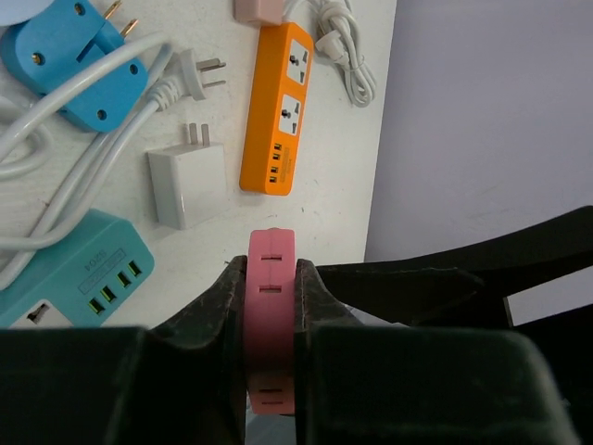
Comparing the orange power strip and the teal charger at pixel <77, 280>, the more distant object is the orange power strip.
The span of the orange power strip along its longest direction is 15.2 centimeters.
